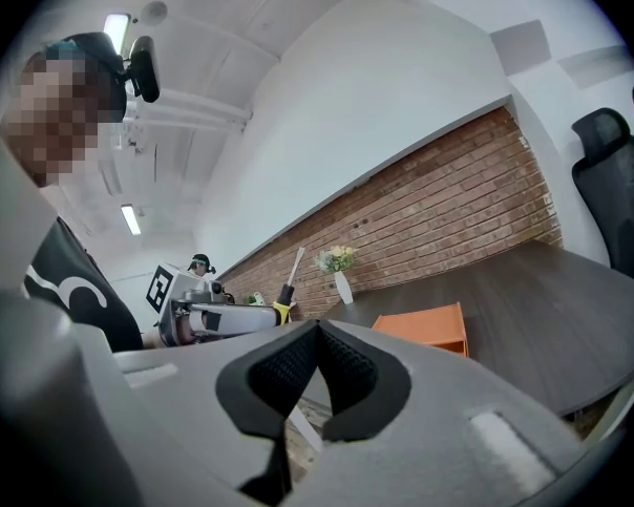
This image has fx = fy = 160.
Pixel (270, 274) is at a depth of 6.0 feet.
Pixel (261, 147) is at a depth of 4.3 feet.
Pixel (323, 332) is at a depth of 0.3 feet.
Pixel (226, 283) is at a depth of 10.1 feet.
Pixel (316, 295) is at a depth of 4.6 feet.
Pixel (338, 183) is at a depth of 3.0 feet.
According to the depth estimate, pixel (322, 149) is 3.0 feet from the camera.
